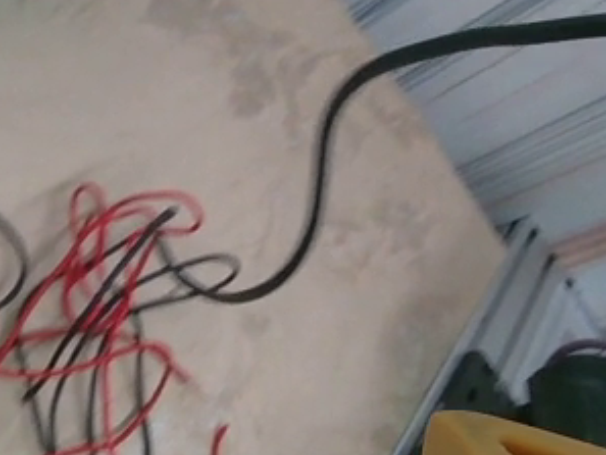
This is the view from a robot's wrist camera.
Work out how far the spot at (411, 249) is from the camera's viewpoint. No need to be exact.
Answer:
64 centimetres
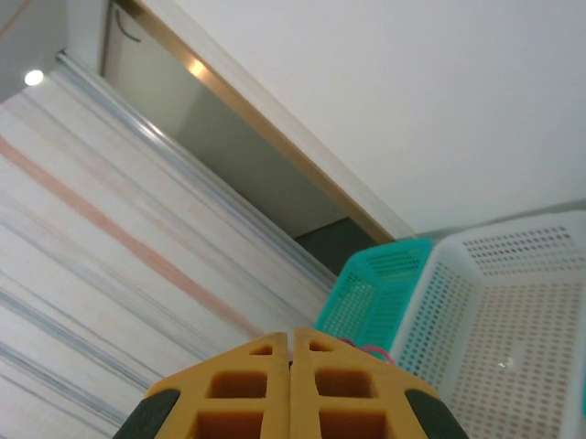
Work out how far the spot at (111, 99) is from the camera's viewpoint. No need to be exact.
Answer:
87 centimetres
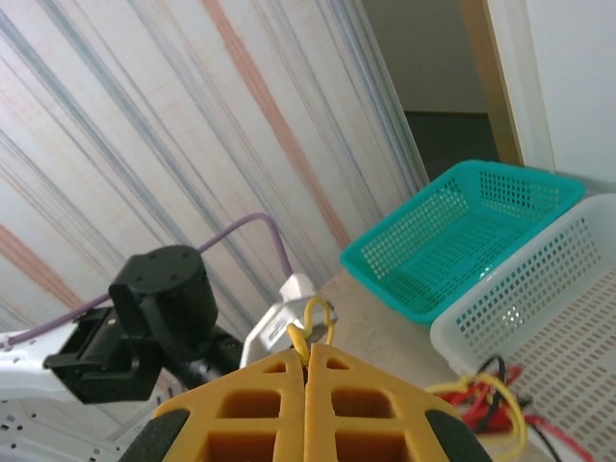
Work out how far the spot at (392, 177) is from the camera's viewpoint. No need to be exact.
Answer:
95 centimetres
